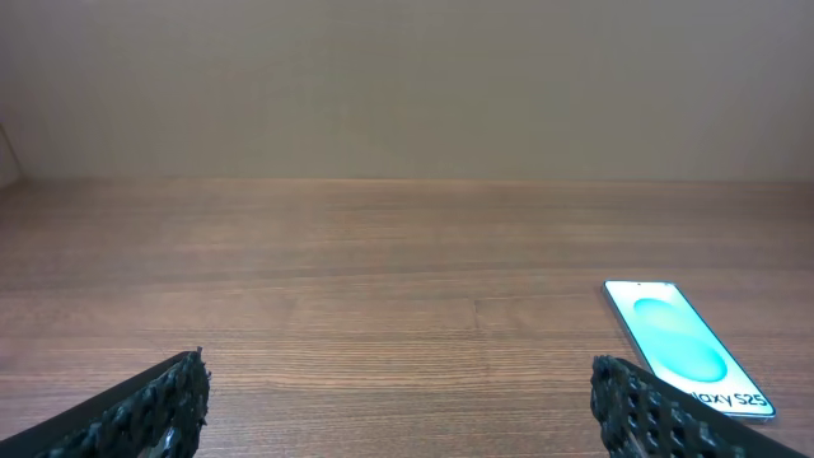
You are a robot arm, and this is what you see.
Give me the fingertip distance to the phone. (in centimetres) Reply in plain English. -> The phone is 32.1 cm away.
